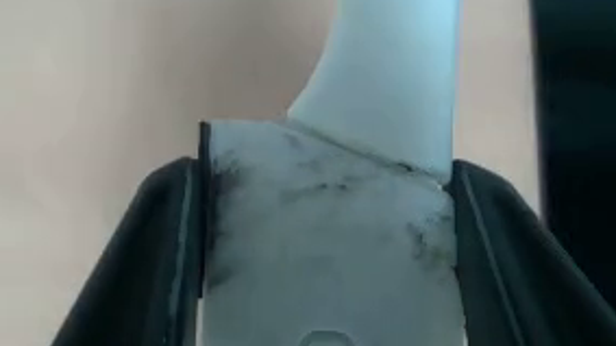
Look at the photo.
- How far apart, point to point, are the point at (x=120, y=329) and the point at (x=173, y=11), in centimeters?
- approx. 30.8 cm
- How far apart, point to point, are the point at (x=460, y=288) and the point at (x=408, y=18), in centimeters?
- approx. 5.0 cm
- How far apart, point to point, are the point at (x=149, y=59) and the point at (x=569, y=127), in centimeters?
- approx. 21.5 cm
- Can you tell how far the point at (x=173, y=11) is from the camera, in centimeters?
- approx. 37.8 cm
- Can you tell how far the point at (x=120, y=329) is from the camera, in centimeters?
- approx. 9.3 cm
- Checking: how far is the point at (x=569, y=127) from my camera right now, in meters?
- approx. 0.363 m
